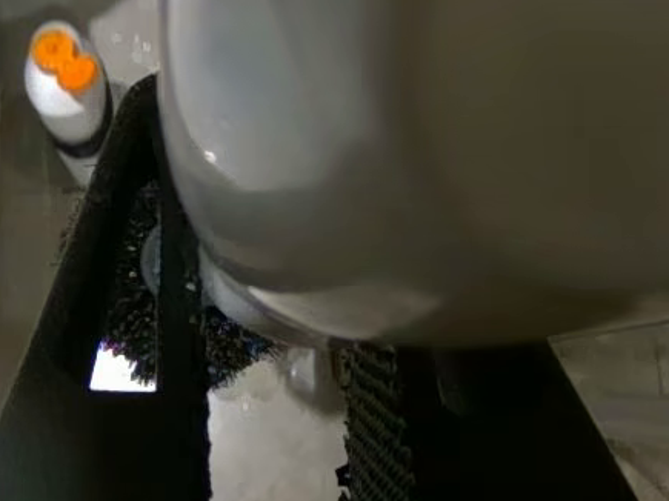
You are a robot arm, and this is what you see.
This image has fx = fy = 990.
Tell me the distance from the camera to the orange cap at 77,71.
(A) 67 cm
(B) 134 cm
(C) 47 cm
(D) 94 cm
A

distance camera point 9,40
(A) 21 cm
(B) 199 cm
(C) 45 cm
(D) 95 cm
D

Has point 312,412 got more than 200 cm of space between it and the camera?
(A) No
(B) Yes
A

distance camera point 11,283
(A) 92 cm
(B) 51 cm
A

Length of the straight line joining the orange cap at 77,71 and point 23,177?
(A) 31 cm
(B) 55 cm
(C) 98 cm
(D) 175 cm
A

How far away does point 23,177 sit from the point where this was shot?
(A) 94 cm
(B) 264 cm
(C) 56 cm
(D) 157 cm
A

